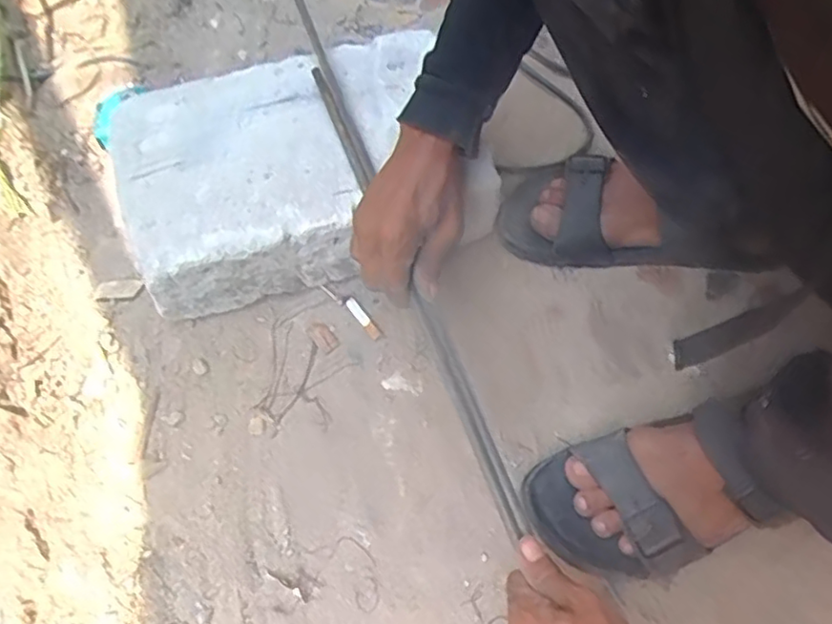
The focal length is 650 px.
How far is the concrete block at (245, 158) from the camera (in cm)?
61.5
